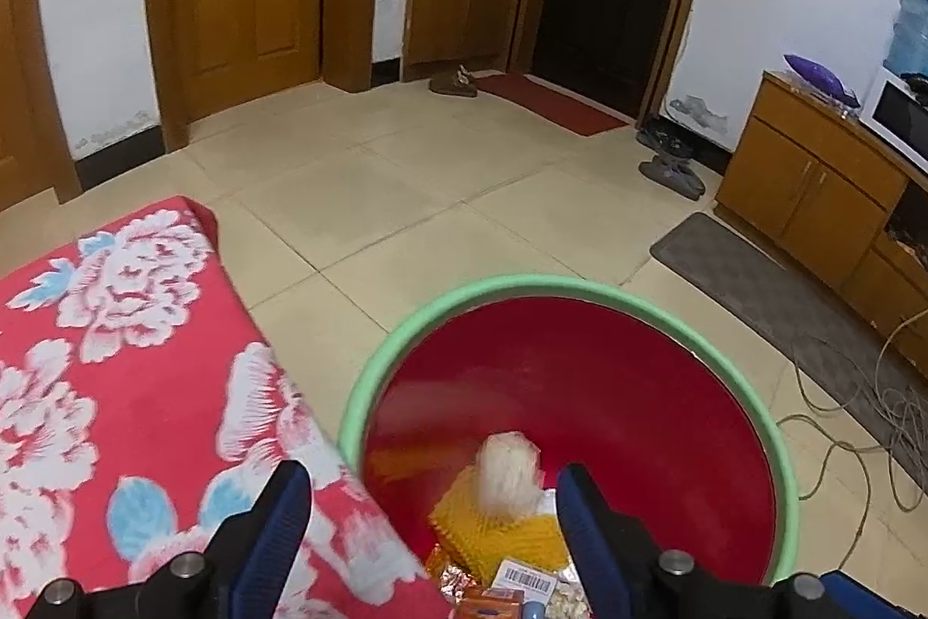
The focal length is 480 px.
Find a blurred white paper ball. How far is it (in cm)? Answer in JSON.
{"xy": [507, 463], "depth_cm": 38.0}
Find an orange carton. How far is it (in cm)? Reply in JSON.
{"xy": [492, 618], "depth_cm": 30.2}
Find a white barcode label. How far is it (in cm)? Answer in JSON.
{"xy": [527, 581], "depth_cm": 34.1}
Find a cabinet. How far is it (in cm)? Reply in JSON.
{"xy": [826, 190], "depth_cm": 109.3}
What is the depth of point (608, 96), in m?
2.188
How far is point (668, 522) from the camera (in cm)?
30.7
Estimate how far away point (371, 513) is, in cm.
17.5
